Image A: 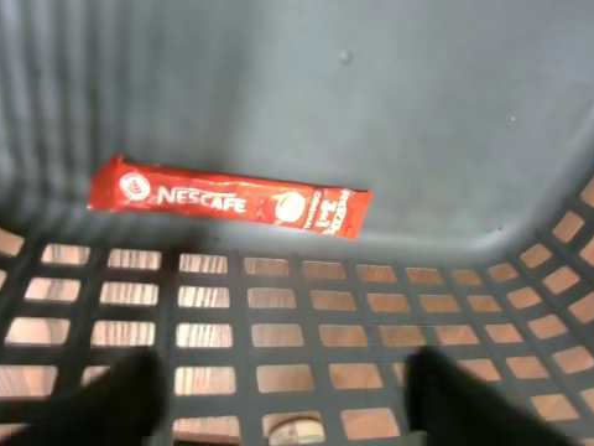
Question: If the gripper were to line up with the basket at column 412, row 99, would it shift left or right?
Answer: right

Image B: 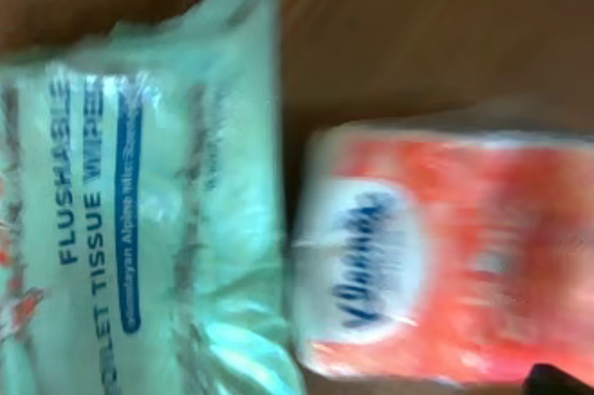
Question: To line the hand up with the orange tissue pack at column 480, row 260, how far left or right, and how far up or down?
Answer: right 52 millimetres; up 2 millimetres

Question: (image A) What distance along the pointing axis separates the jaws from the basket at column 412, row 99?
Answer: 149 millimetres

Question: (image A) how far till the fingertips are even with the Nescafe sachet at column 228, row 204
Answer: 137 millimetres

